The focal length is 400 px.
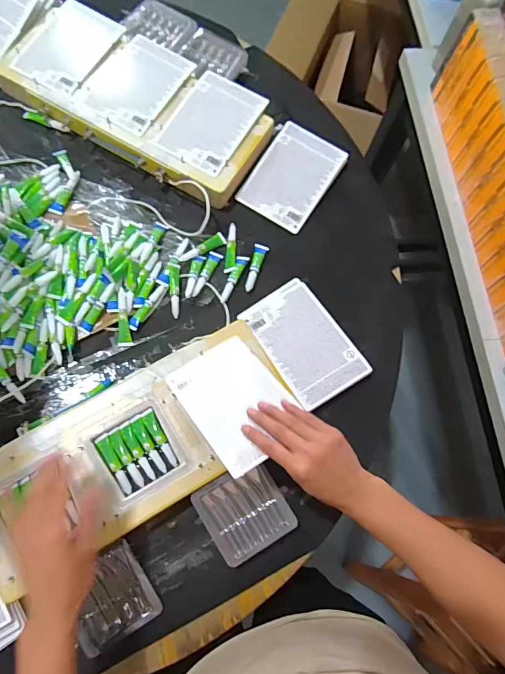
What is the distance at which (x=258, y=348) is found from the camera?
1.812ft

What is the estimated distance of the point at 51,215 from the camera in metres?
0.614

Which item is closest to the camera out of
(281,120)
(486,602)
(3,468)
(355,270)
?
(486,602)

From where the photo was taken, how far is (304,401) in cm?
55.0

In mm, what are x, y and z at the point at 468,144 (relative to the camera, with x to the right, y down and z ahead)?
(335, -290, 715)

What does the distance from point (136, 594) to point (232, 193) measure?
23.41 inches

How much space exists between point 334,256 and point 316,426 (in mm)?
326

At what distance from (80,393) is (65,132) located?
43.8 centimetres

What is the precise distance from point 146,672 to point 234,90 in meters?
0.848

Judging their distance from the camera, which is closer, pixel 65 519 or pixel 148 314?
pixel 65 519

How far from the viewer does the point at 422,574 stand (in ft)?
1.242

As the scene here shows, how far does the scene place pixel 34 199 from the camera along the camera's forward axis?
61.6 cm

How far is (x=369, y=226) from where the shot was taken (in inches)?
27.16

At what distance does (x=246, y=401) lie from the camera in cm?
48.1

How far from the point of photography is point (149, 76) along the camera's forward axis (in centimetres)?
69.6

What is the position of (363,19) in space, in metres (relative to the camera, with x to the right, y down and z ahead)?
(0.344, -0.993, 1.500)

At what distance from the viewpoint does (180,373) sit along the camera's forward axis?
1.714 feet

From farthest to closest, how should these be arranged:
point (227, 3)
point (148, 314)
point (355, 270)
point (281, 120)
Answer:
point (227, 3)
point (281, 120)
point (355, 270)
point (148, 314)

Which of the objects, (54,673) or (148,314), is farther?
(148,314)

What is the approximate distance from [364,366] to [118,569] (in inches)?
16.71

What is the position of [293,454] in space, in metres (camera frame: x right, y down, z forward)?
(0.043, 0.128, 0.418)

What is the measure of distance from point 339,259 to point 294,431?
1.099ft

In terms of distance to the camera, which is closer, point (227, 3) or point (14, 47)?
point (14, 47)
